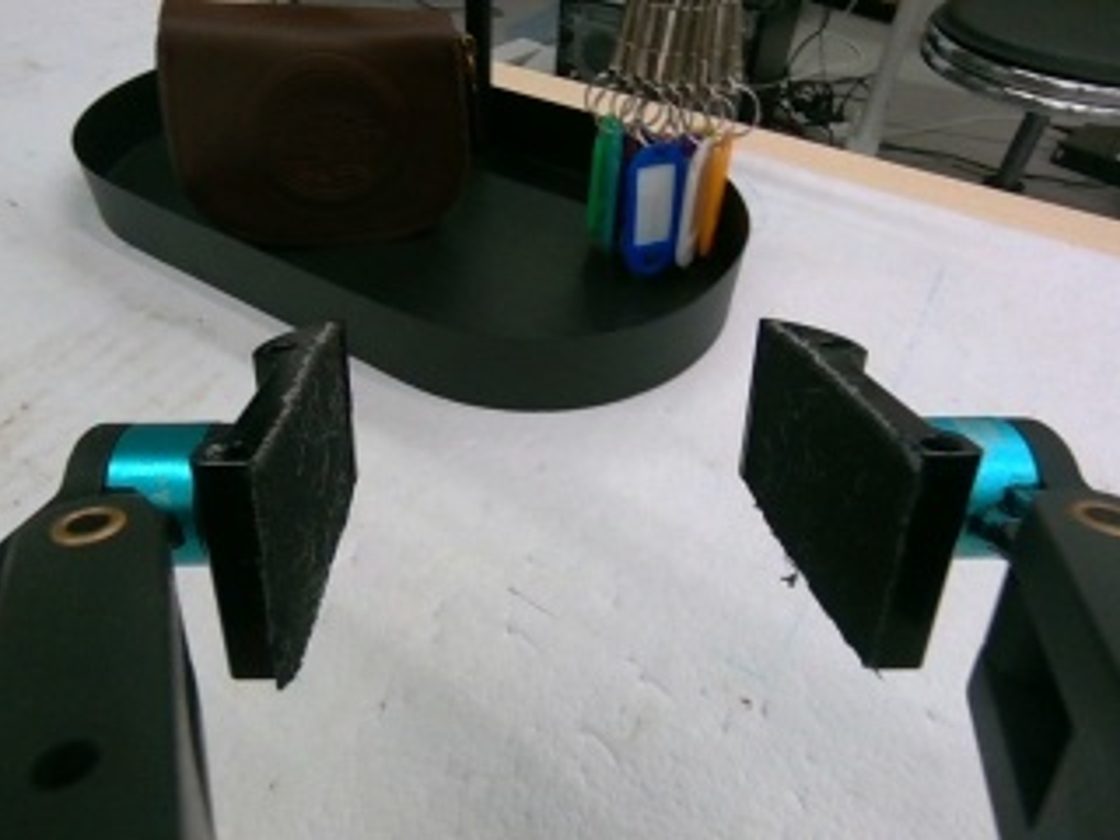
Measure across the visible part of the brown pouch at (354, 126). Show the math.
True size ≈ 10.6 cm
Edge pixels: (166, 120), (467, 131)
Apparent size = sqrt((467 - 166)^2 + (131 - 120)^2) = 301 px
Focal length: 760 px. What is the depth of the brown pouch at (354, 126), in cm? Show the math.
Distance from the camera = focal length * true size / apparent size = 760 * 10.6 / 301 = 26.8 cm
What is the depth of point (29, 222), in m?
0.326
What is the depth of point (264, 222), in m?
0.293
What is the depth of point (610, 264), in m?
0.299
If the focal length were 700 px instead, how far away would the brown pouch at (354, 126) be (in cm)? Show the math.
Distance from the camera = focal length * true size / apparent size = 700 * 10.6 / 301 = 24.7 cm
